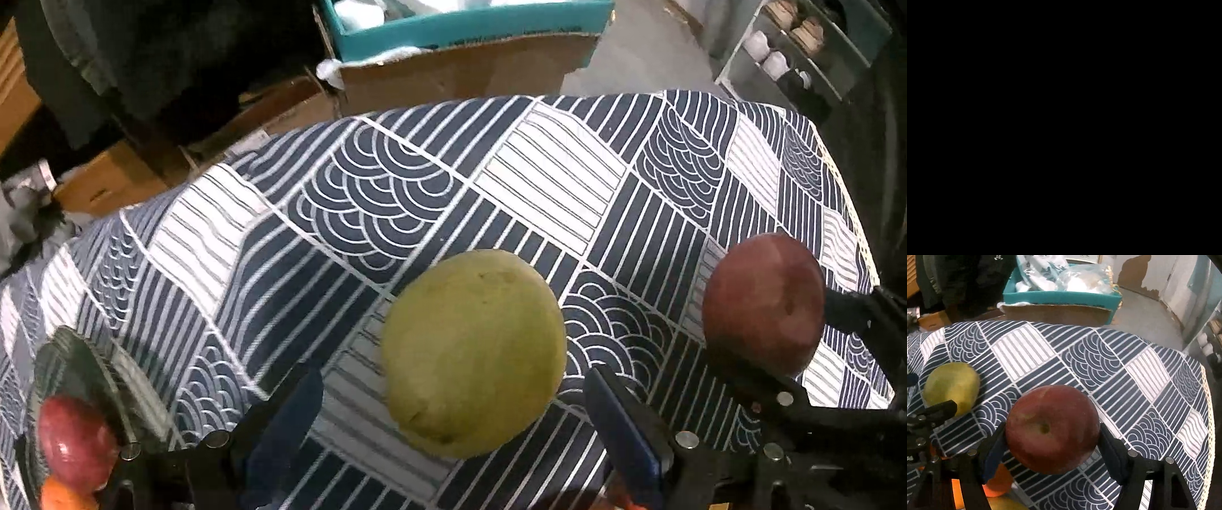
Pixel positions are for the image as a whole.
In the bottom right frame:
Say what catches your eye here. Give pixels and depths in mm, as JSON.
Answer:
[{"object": "red apple", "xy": [1052, 429], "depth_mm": 83}, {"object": "patterned tablecloth", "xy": [1103, 369], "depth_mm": 202}]

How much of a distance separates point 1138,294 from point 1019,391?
1.70 meters

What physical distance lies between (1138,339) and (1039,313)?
297 millimetres

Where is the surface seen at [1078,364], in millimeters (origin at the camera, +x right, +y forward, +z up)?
(20, 201, 25)

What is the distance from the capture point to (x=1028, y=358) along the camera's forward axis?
198 millimetres

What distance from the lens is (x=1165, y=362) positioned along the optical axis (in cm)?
21.1

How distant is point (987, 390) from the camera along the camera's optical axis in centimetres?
17.5

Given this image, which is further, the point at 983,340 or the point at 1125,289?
the point at 1125,289

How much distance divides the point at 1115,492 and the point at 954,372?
250mm

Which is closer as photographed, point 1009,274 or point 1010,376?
point 1010,376

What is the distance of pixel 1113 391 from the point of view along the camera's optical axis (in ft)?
0.63

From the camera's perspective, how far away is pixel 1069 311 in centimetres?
38.7

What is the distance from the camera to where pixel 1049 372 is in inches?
7.69

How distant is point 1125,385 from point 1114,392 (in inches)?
0.86

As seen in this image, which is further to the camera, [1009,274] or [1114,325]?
[1114,325]

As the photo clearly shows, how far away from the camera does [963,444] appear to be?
0.452ft

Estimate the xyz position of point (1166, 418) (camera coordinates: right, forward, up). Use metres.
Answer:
(0.170, 0.181, -0.055)

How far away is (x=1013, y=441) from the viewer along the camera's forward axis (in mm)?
85
